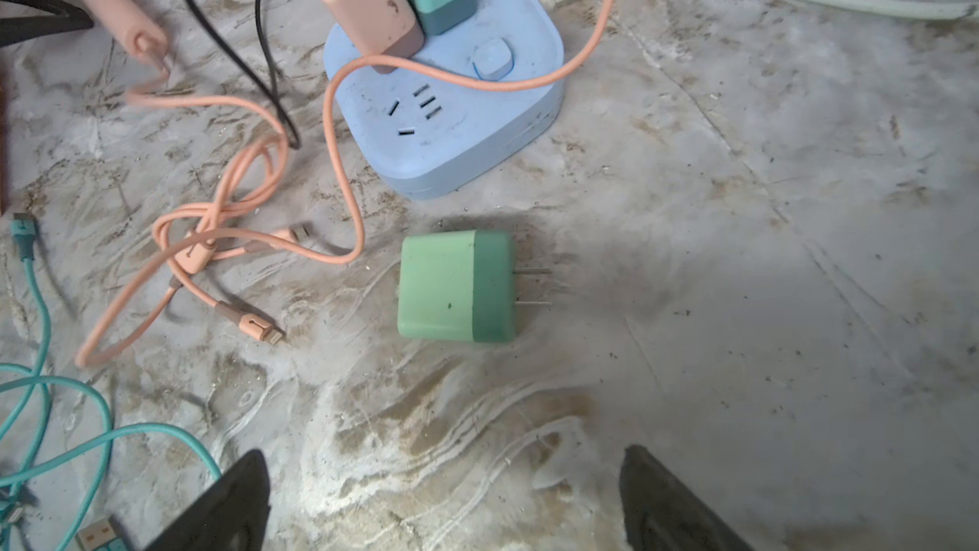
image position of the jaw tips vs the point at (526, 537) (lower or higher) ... higher
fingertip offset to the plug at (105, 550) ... 16.1 centimeters to the left / 11.4 centimeters down / 4.2 centimeters forward
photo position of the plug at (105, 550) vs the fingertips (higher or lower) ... lower
